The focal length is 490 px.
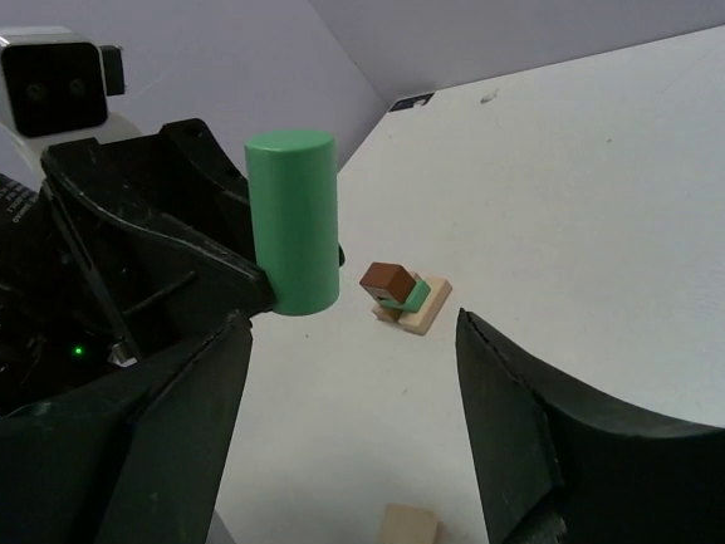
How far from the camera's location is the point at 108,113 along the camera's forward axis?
245 mm

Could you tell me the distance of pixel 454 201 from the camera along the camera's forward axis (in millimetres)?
606

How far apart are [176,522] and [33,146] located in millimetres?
199

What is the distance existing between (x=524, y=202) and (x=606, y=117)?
5.19 inches

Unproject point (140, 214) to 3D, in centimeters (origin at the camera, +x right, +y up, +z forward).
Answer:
(-8.8, 2.3, 19.5)

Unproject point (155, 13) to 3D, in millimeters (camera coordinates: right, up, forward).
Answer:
(-312, 390, 739)

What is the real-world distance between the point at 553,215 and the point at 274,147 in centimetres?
39.5

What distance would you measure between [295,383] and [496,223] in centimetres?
29.0

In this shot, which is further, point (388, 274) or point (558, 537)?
point (388, 274)

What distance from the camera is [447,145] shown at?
0.71 m

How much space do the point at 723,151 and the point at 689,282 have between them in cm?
13.7

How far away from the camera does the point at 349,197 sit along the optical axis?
31.67 inches

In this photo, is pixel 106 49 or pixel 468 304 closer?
pixel 106 49

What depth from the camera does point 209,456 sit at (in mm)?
114

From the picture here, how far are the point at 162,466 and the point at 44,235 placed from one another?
233 mm

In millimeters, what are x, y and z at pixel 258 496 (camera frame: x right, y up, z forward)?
(-103, -223, 489)

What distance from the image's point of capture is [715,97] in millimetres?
444

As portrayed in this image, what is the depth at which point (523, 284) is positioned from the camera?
17.64 inches

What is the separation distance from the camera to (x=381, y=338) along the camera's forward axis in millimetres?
527

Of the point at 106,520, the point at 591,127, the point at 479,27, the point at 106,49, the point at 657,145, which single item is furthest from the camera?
the point at 479,27

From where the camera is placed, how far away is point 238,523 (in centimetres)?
48.3

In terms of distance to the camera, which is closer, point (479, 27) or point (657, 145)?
point (657, 145)

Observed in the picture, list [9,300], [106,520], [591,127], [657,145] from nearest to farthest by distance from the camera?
1. [106,520]
2. [9,300]
3. [657,145]
4. [591,127]
